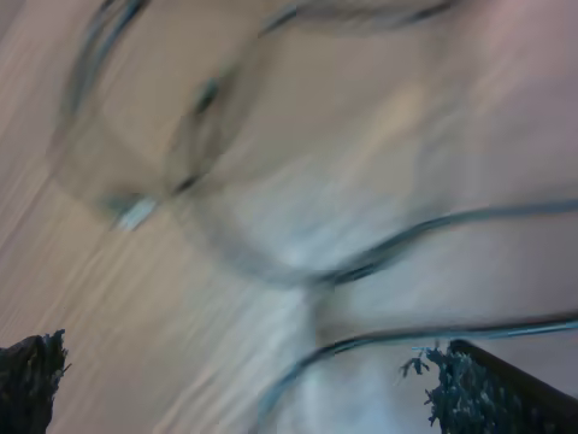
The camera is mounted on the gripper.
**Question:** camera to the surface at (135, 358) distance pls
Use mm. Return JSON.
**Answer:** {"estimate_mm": 247}

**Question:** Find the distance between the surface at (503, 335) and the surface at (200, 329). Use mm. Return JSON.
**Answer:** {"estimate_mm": 160}

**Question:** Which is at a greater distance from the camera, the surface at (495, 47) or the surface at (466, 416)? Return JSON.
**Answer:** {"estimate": "surface at (495, 47)"}

